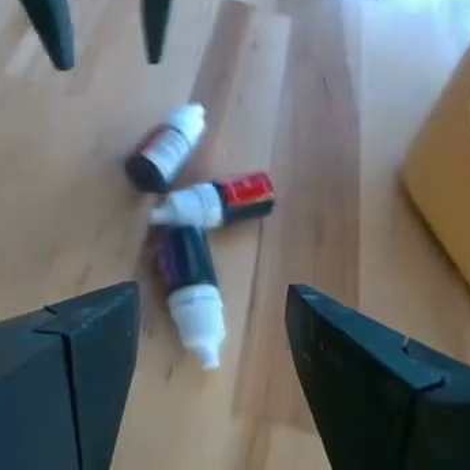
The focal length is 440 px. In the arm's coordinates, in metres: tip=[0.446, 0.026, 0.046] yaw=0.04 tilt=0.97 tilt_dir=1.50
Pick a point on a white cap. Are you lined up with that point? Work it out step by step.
White cap: at (194, 300)
Spot straight below the gripper: (188, 356)
Gap right in the picture ≈ 0.001 m
Gap up in the picture ≈ 0.016 m
Picture right, in the arm's axes = (cos(yaw), sin(yaw)) = (cos(0.04), sin(0.04)) = (0.999, 0.040)
Picture up, in the arm's axes = (-sin(yaw), cos(yaw)) = (-0.040, 0.999)
Move = gap right · picture right + gap up · picture up = 0.001 · (0.999, 0.040) + 0.016 · (-0.040, 0.999) = (0.000, 0.016) m
Goal = tip + move = (0.446, 0.026) + (0.000, 0.016) = (0.446, 0.042) m
Distance to move = √(0.000² + 0.016²) = 0.016 m
Lined up (within 0.02 m)? 0.016 < 0.02, so yes
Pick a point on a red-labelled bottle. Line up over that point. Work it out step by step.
Red-labelled bottle: at (225, 202)
Spot straight below the gripper: (188, 356)
Gap right in the picture ≈ 0.013 m
Gap up in the picture ≈ 0.057 m
Picture right, in the arm's axes = (cos(yaw), sin(yaw)) = (cos(0.04), sin(0.04)) = (0.999, 0.040)
Picture up, in the arm's axes = (-sin(yaw), cos(yaw)) = (-0.040, 0.999)
Move = gap right · picture right + gap up · picture up = 0.013 · (0.999, 0.040) + 0.057 · (-0.040, 0.999) = (0.011, 0.057) m
Goal = tip + move = (0.446, 0.026) + (0.011, 0.057) = (0.457, 0.083) m
Distance to move = √(0.011² + 0.057²) = 0.058 m
Lined up to begin with (within 0.02 m)? 0.058 ≥ 0.02, so no
